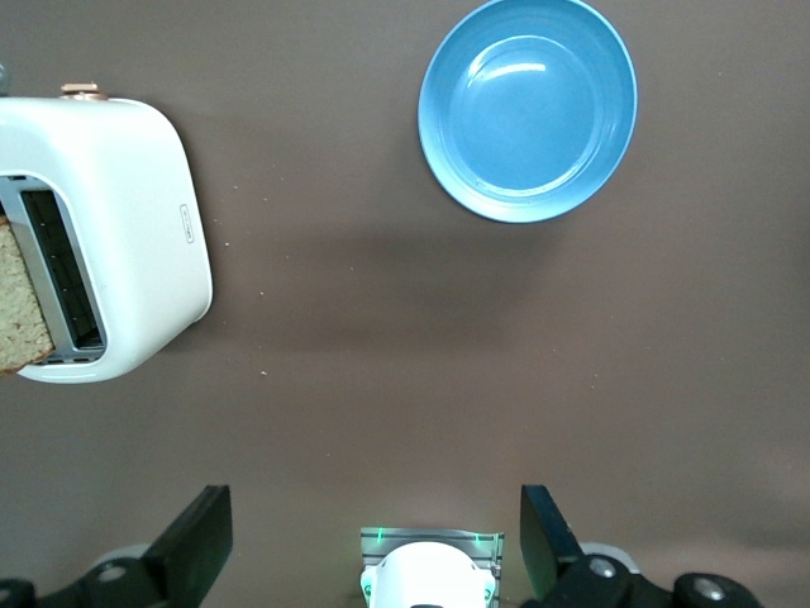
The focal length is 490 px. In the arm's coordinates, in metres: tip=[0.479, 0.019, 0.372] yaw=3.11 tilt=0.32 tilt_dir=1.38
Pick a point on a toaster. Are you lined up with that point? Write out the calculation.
Toaster: pixel (120, 214)
Going straight down, the gripper lands at: (416, 226)
Offset right in the image ≈ -0.226 m
Offset up in the image ≈ 0.047 m
Image right, in the arm's axes = (cos(yaw), sin(yaw)) = (cos(3.11), sin(3.11)) = (-1.000, 0.032)
Image up, in the arm's axes = (-sin(yaw), cos(yaw)) = (-0.032, -1.000)
Move = offset right * image right + offset up * image up = -0.226 * (-1.000, 0.032) + 0.047 * (-0.032, -1.000) = (0.224, -0.054) m
Goal = tip + move = (0.479, 0.019) + (0.224, -0.054) = (0.703, -0.035) m
Distance to move = sqrt(0.224^2 + (-0.054)^2) = 0.230 m
Lined up (within 0.02 m)? 0.230 >= 0.02, so no
